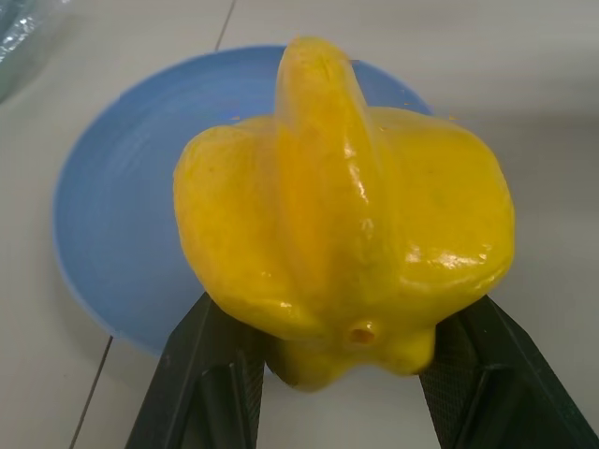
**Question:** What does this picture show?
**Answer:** A gripper with black fingers is holding a glossy, lumpy yellow object above a blue plate on a pale surface.

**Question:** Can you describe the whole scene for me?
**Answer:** A shiny yellow object with rounded lobes and a raised ridge is held between two black gripper fingers. Behind it, a round blue plate sits on a pale surface with a thin dark line running across it. A bit of clear plastic shows in the top left corner.

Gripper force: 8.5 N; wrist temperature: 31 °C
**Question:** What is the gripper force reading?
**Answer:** 8.5 N

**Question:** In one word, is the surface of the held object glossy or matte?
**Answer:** Glossy

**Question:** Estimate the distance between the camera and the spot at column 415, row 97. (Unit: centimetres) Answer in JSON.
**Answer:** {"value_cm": 20.0}

